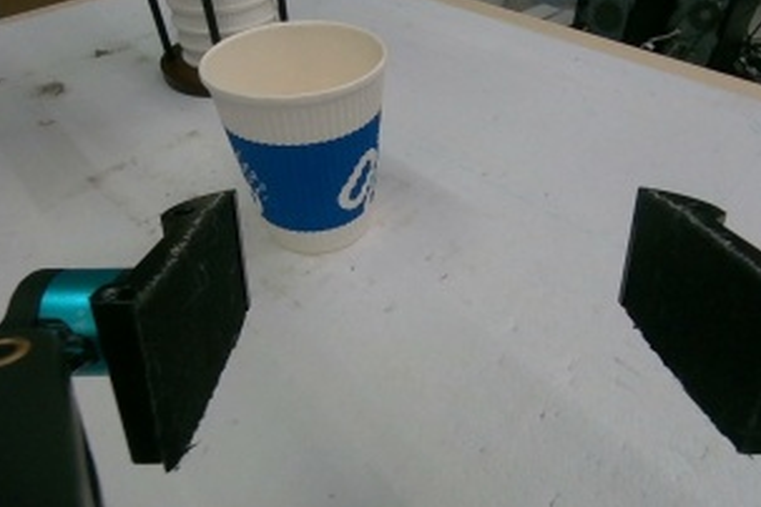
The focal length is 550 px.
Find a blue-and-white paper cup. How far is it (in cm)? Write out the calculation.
Position in the image: (290, 74)
Opposite edges: (275, 23), (365, 230)
Size in the image = √((365 - 275)² + (230 - 23)²) = 226 px
Real size ≈ 10.7 cm
Distance from the camera = focal length × real size / size in the image = 550 × 10.7 / 226 = 26.0 cm
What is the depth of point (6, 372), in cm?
6.3
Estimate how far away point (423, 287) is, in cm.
25.6
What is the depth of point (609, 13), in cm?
150.6
